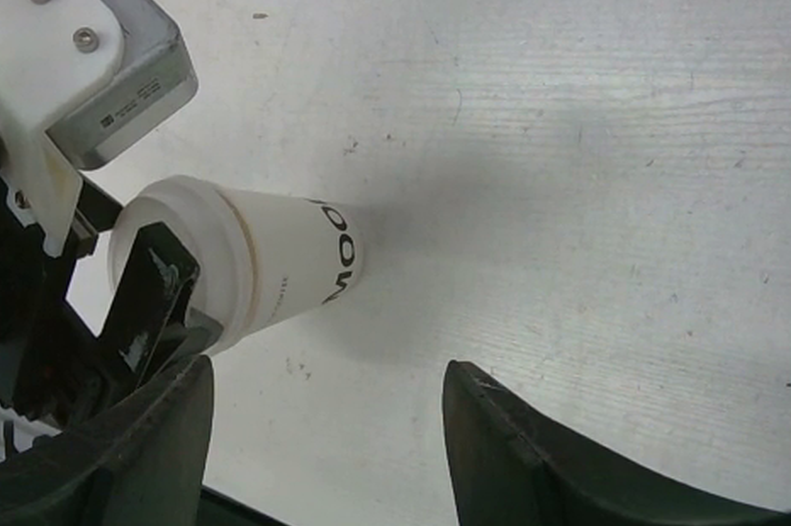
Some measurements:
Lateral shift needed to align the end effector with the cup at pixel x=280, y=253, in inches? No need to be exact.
Estimate: 1 in to the left.
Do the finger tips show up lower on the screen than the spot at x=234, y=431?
No.
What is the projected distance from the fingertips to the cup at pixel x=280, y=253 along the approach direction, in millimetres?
147 mm in the pointing direction.
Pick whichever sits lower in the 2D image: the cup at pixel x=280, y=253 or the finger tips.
The finger tips are lower in the 2D image.
